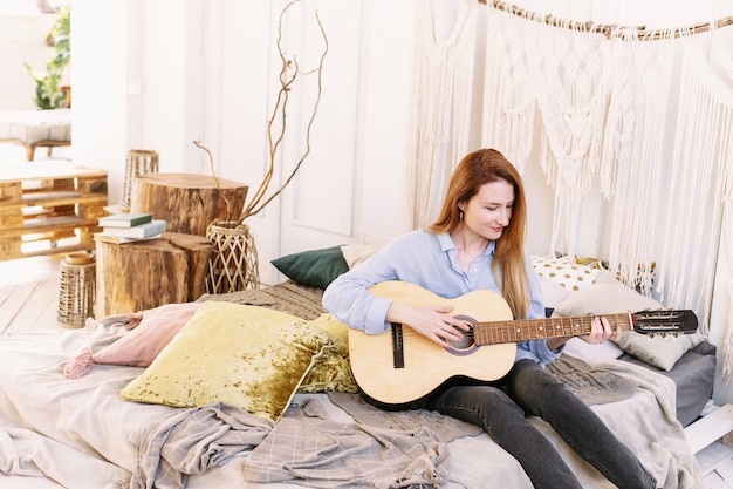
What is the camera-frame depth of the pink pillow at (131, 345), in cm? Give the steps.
Edge pixels: (64, 375), (199, 303)
Real size across the line of sight ≈ 43.6 cm
Apparent size = √((199 - 64)² + (375 - 303)²) = 153 px
Focal length ≈ 960 px
Distance = focal length × real size / apparent size = 960 × 43.6 / 153 = 273.6 cm
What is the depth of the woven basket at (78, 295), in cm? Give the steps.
Edge pixels: (78, 252), (74, 328)
Real size across the line of sight ≈ 33.9 cm
Apparent size = √((78 - 74)² + (328 - 252)²) = 76 px
Distance = focal length × real size / apparent size = 960 × 33.9 / 76 = 428.2 cm
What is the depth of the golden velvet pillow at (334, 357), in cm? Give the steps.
Edge pixels: (326, 313), (326, 392)
Real size across the line of sight ≈ 21.9 cm
Apparent size = 392 - 313 = 79 px
Distance = focal length × real size / apparent size = 960 × 21.9 / 79 = 266.1 cm
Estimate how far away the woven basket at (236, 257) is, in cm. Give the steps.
Edge pixels: (233, 221), (233, 292)
Real size across the line of sight ≈ 29.2 cm
Apparent size = 292 - 221 = 71 px
Distance = focal length × real size / apparent size = 960 × 29.2 / 71 = 394.8 cm
